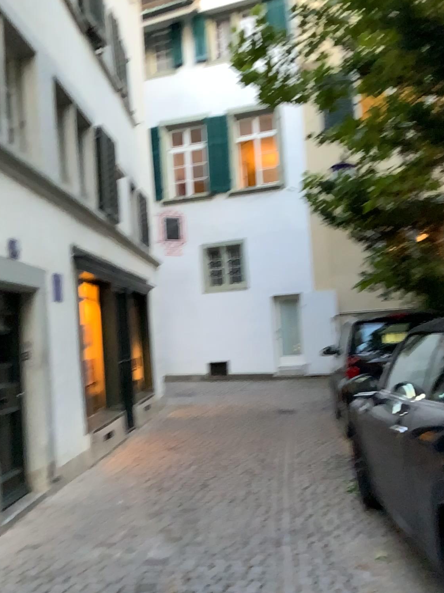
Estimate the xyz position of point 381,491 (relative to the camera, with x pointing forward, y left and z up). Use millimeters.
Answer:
(4028, -1028, -1253)

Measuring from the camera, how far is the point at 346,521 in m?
4.44

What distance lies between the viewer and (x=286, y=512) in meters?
4.77

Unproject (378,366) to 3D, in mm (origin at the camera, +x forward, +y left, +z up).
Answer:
(4272, -1063, -478)

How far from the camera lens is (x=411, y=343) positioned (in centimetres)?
367

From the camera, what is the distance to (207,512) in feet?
16.1

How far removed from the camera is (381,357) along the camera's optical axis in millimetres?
4248

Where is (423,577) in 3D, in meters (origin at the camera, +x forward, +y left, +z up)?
(3.33, -1.08, -1.50)

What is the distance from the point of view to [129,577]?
11.8ft

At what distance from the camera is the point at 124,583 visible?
3.51m

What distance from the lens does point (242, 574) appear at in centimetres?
362

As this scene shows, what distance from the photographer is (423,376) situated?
3.23 metres
